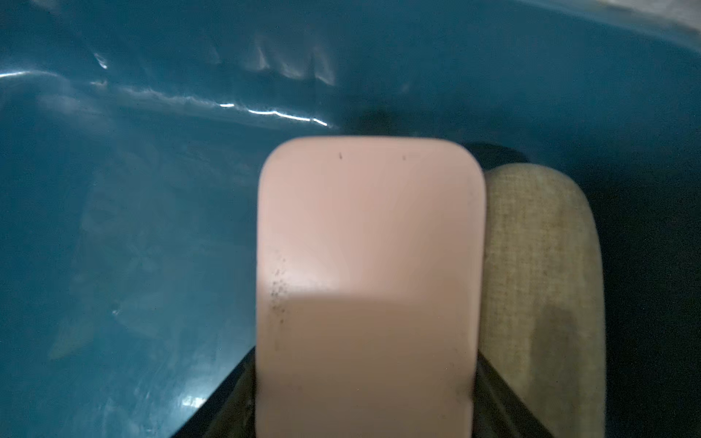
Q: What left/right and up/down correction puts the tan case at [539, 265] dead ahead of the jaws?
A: right: 8 centimetres; up: 3 centimetres
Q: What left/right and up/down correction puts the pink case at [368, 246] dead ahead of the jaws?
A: right: 0 centimetres; up: 5 centimetres
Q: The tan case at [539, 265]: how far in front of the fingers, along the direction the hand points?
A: approximately 2 centimetres
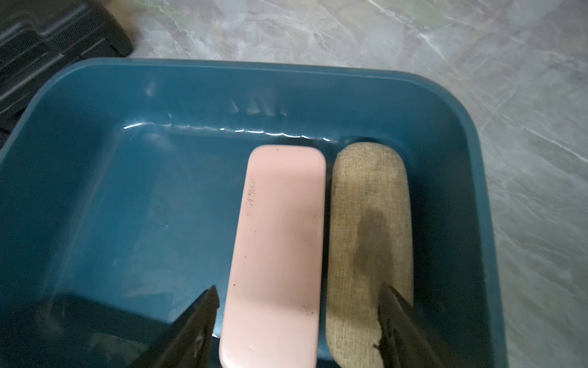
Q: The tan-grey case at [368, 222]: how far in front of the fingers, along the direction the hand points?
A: approximately 6 centimetres
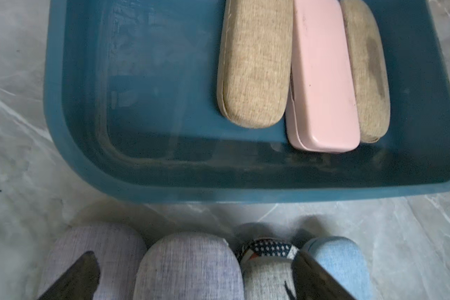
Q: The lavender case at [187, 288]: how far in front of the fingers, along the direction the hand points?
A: approximately 1 centimetre
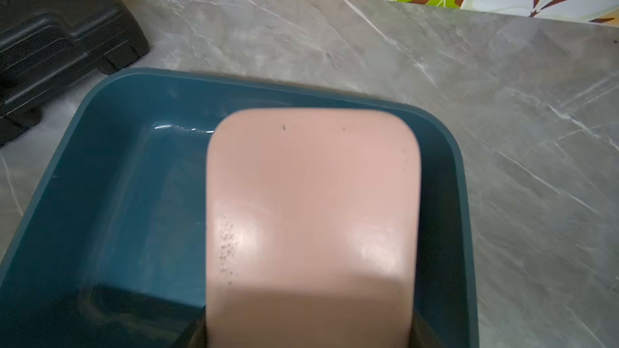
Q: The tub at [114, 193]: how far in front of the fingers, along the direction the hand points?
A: approximately 15 centimetres
